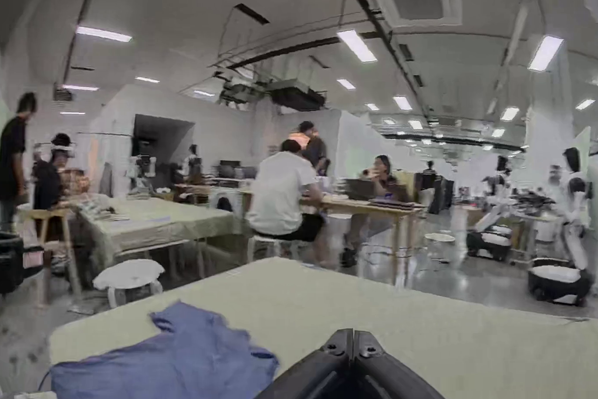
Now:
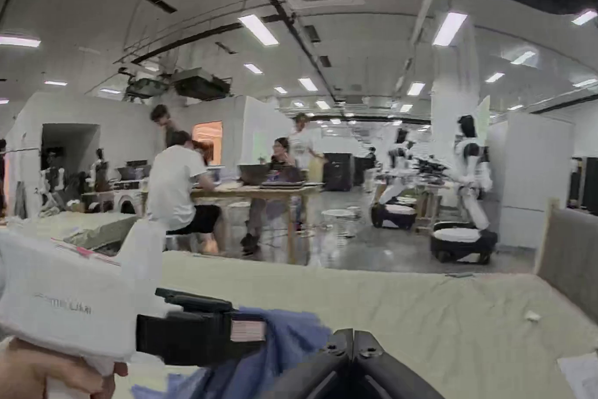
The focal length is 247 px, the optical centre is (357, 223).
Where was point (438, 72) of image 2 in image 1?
[533, 97]
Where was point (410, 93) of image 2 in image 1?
[504, 117]
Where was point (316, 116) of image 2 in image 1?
[407, 135]
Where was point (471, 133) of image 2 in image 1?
[576, 167]
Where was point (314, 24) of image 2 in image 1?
[407, 43]
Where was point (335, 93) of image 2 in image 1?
[428, 113]
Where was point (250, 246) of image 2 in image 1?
[347, 259]
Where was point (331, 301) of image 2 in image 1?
[467, 338]
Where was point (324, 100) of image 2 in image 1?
[417, 120]
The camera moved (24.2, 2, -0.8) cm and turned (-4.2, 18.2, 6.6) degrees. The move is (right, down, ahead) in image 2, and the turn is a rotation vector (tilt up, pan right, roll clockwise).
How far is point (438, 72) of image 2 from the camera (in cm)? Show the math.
Match in image 1: (533, 97)
Lens distortion: too large to triangulate
Depth by eye: about 505.8 cm
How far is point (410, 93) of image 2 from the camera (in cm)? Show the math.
Match in image 1: (504, 117)
Lens distortion: too large to triangulate
Depth by eye: about 646.7 cm
